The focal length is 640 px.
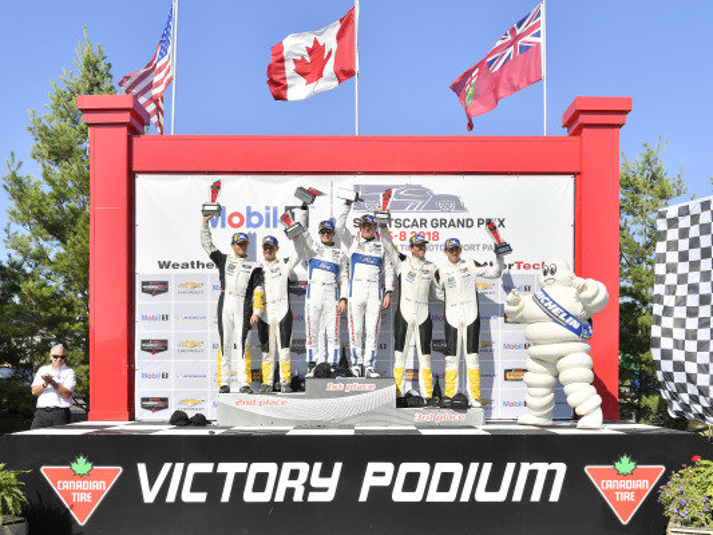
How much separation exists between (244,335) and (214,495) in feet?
6.03

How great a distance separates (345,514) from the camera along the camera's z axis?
4785 millimetres

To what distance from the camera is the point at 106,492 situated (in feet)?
15.8

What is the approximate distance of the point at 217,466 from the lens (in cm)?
484

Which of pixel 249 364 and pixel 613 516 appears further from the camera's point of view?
pixel 249 364

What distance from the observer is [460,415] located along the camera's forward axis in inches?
232

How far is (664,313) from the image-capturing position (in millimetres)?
6545

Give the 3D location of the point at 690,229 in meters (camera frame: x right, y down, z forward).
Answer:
(3.33, -0.38, 6.40)

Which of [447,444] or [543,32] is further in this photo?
[543,32]

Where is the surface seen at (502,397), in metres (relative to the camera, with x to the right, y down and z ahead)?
(1.55, 1.38, 6.81)

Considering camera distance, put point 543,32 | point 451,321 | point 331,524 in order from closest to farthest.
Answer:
point 331,524, point 451,321, point 543,32

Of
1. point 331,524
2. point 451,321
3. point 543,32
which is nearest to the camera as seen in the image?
point 331,524

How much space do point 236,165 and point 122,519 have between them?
12.2 ft

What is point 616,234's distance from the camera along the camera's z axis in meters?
6.93

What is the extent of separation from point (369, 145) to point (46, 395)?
4095mm

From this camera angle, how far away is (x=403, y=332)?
247 inches

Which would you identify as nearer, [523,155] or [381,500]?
[381,500]

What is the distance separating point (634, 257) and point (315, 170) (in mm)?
10136

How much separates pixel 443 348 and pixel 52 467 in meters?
3.85

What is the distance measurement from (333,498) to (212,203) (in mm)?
3034

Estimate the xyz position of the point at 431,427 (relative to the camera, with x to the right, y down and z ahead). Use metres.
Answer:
(0.66, 1.40, 5.63)

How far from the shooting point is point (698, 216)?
20.7ft

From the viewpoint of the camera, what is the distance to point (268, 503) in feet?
15.7
